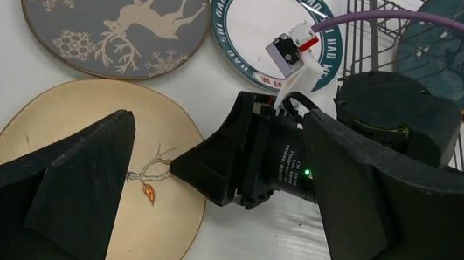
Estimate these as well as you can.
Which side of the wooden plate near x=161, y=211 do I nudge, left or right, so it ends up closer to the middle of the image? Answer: Left
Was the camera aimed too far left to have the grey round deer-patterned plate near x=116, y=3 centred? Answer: No
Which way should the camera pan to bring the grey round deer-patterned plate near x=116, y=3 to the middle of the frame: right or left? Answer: Left
